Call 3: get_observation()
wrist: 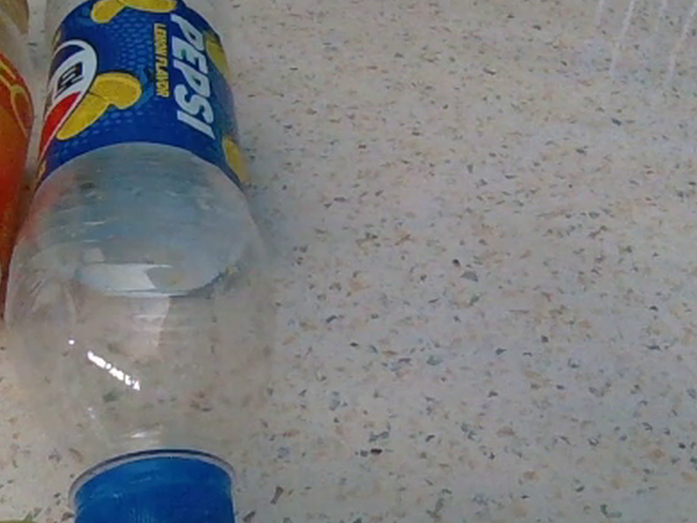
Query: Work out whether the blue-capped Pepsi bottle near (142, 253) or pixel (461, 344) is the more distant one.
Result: pixel (461, 344)
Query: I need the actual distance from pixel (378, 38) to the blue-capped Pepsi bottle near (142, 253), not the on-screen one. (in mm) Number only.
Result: 199
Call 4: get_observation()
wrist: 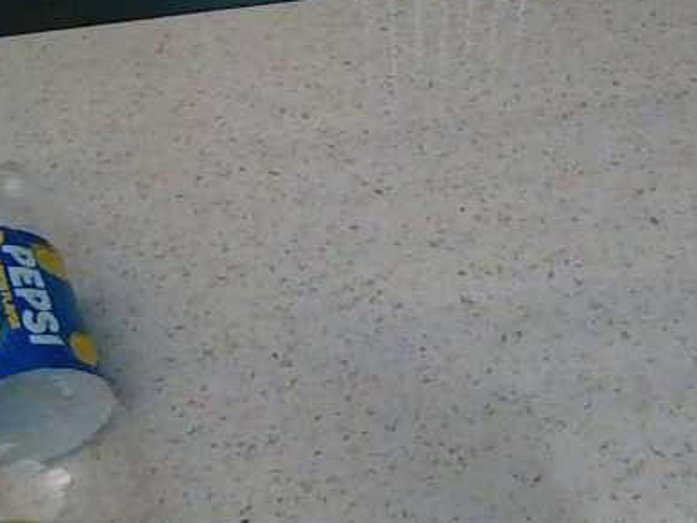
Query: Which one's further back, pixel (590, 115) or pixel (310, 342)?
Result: pixel (590, 115)
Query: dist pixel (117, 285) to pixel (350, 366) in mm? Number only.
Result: 122
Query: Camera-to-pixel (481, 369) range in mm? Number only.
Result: 293
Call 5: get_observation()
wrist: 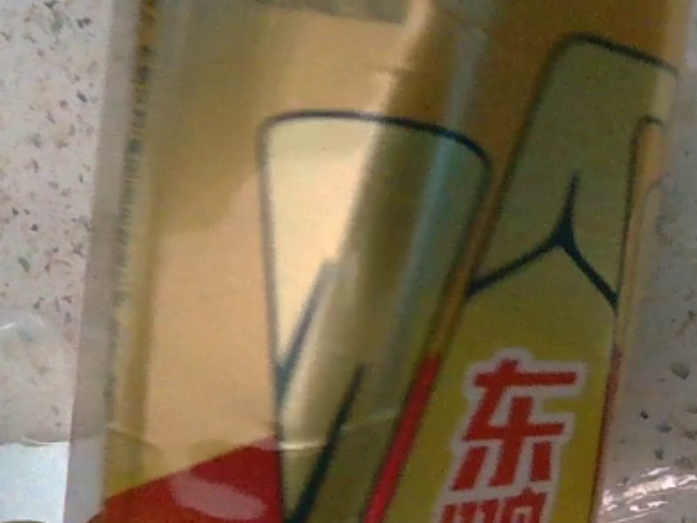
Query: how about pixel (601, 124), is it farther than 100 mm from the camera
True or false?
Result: False
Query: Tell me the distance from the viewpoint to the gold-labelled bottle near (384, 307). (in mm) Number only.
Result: 59
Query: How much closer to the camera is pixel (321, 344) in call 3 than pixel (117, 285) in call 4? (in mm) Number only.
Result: 132
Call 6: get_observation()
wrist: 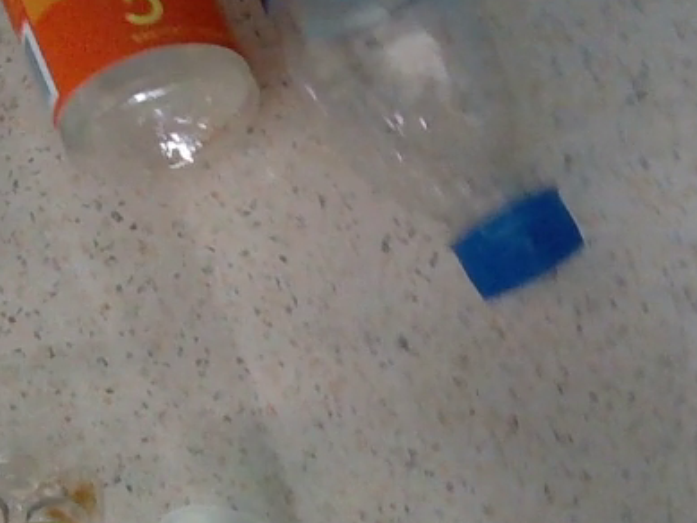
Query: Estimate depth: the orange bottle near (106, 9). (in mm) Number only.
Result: 186
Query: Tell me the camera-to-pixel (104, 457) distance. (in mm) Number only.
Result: 253
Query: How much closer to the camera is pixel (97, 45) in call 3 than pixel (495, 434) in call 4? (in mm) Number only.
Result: 69
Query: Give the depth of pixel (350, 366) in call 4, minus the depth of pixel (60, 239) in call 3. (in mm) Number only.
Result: 136
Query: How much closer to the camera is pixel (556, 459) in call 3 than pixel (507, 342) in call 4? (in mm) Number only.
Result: 117
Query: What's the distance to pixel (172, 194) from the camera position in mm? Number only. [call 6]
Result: 246
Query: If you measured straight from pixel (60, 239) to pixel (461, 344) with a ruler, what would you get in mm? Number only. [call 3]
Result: 113
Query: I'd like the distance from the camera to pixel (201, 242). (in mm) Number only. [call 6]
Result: 243
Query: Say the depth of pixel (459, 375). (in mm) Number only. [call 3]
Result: 200
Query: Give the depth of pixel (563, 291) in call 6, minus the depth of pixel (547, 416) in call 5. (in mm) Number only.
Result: 140
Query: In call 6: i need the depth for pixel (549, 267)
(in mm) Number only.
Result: 172
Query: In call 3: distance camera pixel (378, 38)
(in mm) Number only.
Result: 321
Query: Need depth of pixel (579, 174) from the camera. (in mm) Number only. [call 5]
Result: 61
